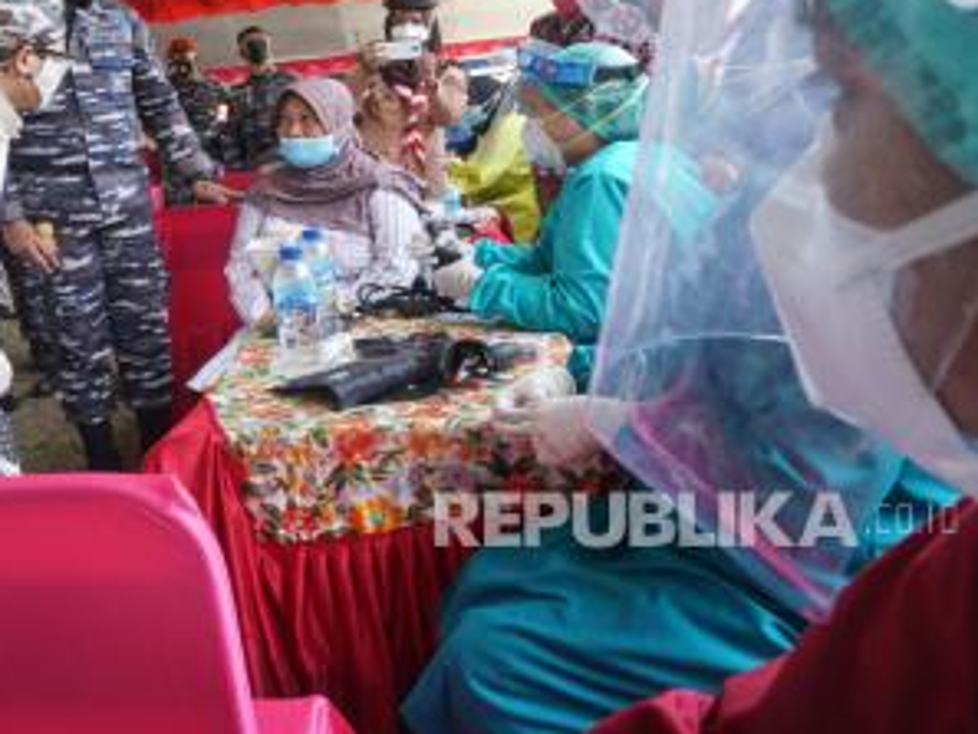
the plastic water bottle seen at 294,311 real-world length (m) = 0.22
